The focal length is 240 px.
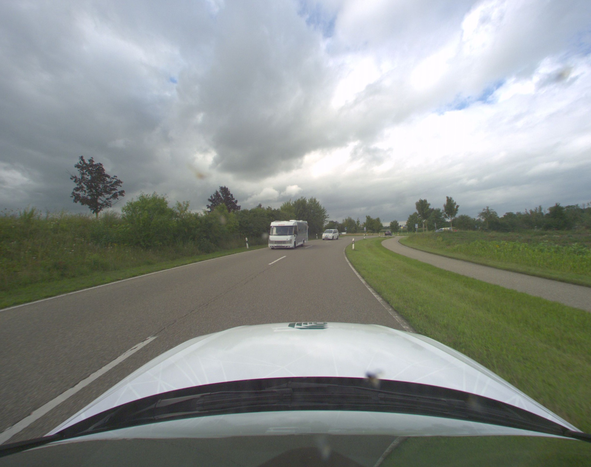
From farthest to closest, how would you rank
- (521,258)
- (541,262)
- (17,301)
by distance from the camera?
(521,258) > (541,262) > (17,301)

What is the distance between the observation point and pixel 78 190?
17.5 metres

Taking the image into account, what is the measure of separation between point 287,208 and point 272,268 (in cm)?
3615

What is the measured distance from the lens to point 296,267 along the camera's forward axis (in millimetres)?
10420

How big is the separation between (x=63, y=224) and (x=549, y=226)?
7495cm

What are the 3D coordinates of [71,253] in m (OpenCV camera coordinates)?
(-8.95, 0.80, 9.94)

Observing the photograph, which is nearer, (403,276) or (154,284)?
(154,284)

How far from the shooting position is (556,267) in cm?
867

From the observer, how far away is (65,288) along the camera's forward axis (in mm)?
6487

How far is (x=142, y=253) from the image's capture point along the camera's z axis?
1317 cm

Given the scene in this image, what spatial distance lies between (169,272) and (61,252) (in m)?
3.55

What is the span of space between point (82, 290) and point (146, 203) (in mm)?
8758

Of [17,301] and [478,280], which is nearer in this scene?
[17,301]

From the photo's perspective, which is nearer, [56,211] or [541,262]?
[541,262]

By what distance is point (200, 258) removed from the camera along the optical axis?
1378 centimetres

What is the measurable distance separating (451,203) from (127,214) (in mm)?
53337

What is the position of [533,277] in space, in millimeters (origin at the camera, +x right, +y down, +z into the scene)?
(8159, 1481, 7880)

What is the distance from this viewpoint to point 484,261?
11.3 meters

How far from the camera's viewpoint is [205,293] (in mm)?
6079

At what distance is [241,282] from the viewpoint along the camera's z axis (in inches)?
290

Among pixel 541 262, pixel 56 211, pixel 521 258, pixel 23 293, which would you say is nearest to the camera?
pixel 23 293

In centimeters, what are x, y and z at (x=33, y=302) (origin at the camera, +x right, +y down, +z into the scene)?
(-573, 148, 547)

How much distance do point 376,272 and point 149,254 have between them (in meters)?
12.0
